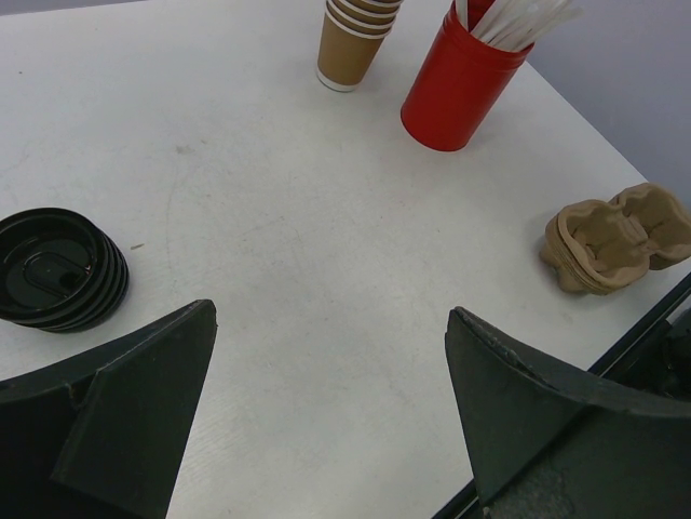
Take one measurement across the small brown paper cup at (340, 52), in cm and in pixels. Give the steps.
True size ≈ 6.8 cm
Edge pixels: (320, 45), (370, 64)
Size in the image = √((370 - 320)² + (64 - 45)²) = 53 px
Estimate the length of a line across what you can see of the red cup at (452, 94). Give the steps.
True size ≈ 14.4 cm
Edge pixels: (425, 144), (482, 43)
Size in the image = √((482 - 425)² + (144 - 43)²) = 116 px
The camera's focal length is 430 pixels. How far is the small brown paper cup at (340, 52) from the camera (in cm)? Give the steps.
Depth = focal length · true size / size in the image = 430 · 6.8 / 53 = 55.2 cm
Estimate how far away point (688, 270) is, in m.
0.587
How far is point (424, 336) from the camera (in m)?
0.434
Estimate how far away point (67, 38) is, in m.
0.497
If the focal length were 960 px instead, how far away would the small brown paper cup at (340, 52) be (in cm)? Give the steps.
Depth = focal length · true size / size in the image = 960 · 6.8 / 53 = 123.2 cm
